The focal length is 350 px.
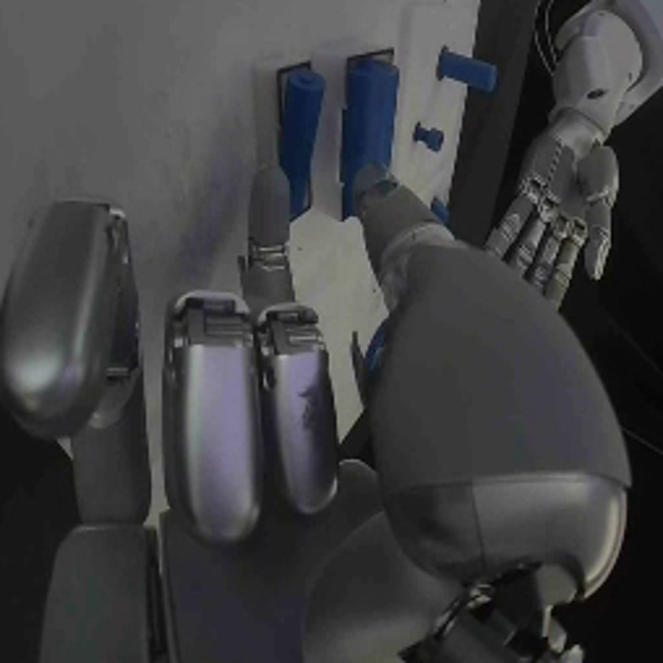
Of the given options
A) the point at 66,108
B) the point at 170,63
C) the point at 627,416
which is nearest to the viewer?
the point at 66,108

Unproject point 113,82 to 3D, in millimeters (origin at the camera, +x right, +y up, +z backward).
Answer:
(-71, 61, -87)

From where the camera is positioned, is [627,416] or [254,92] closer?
[254,92]

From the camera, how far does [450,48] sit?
26.0cm

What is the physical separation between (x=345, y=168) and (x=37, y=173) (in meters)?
0.145

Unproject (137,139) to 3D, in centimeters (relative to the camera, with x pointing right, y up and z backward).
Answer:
(-6.8, 5.1, -10.3)

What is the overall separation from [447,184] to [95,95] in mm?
378

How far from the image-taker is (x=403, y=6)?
0.186 meters

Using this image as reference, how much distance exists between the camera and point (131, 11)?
81mm

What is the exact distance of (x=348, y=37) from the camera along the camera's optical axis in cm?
16.2

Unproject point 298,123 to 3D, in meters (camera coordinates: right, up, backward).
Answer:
(-0.015, 0.073, -0.143)

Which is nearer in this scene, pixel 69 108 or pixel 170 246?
pixel 69 108

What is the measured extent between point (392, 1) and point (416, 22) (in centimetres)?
3.6

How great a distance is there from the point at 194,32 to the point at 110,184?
0.173 feet

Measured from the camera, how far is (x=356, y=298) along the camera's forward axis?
0.955 feet

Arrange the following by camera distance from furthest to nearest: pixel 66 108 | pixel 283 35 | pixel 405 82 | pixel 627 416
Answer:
1. pixel 627 416
2. pixel 405 82
3. pixel 283 35
4. pixel 66 108

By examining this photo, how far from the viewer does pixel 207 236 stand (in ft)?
0.481

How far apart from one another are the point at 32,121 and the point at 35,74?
0.011 meters

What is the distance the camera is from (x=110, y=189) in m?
0.102

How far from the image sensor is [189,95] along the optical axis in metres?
0.112

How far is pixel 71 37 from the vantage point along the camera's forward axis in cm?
7.1

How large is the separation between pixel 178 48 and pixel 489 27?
0.397 m

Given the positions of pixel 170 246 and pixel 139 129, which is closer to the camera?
pixel 139 129
